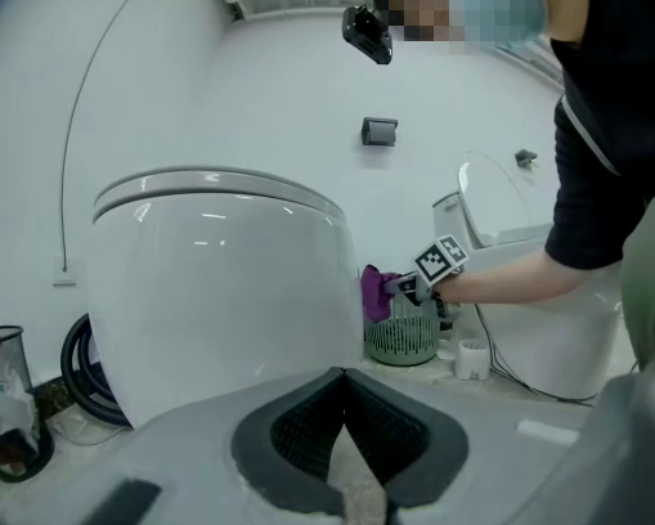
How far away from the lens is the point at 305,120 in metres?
0.929

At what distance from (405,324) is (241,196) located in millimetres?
600

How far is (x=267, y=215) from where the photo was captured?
0.158 meters

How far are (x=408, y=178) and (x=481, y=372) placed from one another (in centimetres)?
90.4

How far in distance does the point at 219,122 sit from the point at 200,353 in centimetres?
132.6

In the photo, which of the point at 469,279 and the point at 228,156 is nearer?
the point at 469,279

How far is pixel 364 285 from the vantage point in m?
0.483

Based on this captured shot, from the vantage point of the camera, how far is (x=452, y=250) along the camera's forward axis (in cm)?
31.0

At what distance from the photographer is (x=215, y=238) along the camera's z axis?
14.4cm

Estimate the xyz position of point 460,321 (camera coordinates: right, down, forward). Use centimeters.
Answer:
(49.9, 21.8, 61.6)

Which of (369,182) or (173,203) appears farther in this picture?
(369,182)

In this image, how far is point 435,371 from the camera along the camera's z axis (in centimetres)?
50.5

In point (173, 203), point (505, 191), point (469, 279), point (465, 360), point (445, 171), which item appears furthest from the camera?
point (445, 171)

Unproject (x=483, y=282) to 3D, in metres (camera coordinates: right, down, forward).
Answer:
(0.269, 0.032, 0.275)

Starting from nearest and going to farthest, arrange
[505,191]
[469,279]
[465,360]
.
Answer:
[469,279]
[465,360]
[505,191]

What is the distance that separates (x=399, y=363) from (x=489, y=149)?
4.430 ft

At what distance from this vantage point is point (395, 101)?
3.012 ft

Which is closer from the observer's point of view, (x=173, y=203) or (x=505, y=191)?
(x=173, y=203)

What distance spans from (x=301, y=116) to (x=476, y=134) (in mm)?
1062

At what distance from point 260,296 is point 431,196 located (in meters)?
1.024

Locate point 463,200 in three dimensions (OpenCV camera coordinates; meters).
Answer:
(0.447, -0.215, 0.544)

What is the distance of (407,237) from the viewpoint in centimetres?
89.7

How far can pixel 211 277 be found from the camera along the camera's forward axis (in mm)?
141
